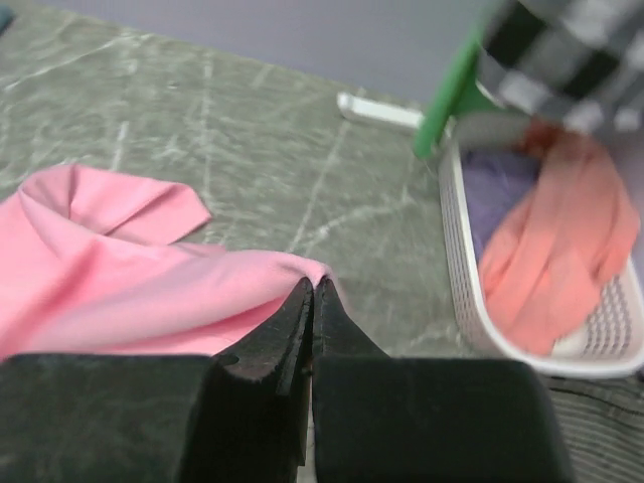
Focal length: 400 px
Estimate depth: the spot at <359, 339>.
roughly 3.5 in
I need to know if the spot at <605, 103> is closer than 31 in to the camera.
yes
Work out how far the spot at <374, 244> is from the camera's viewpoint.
roughly 20.6 in
